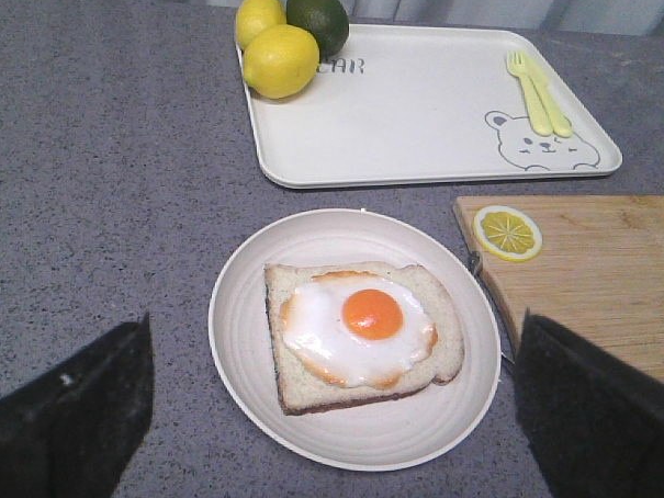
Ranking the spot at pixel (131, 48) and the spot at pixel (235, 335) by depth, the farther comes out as the spot at pixel (131, 48).
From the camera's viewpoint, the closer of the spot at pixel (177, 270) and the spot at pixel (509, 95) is the spot at pixel (177, 270).
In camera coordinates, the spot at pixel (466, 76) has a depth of 629 mm.
